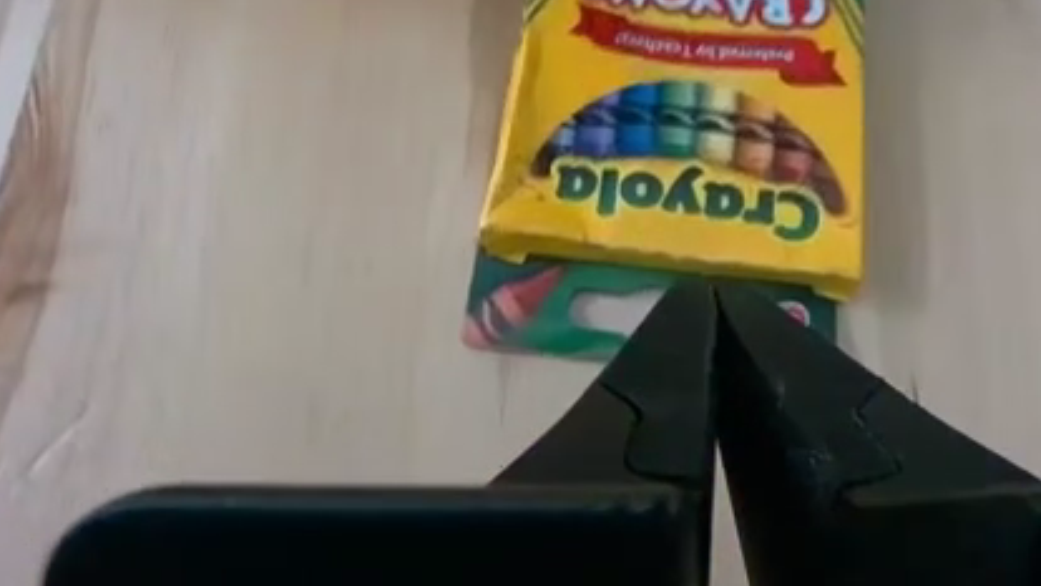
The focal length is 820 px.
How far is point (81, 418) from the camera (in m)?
0.15
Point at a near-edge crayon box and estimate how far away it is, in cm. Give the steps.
Location: (682, 121)
Opposite edges: (521, 50), (861, 89)
Apparent size = sqrt((861 - 521)^2 + (89 - 50)^2) = 342 px
Actual size ≈ 7.0 cm
Depth = focal length * actual size / apparent size = 820 * 7.0 / 342 = 16.8 cm
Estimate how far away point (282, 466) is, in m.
0.14
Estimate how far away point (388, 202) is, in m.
0.17
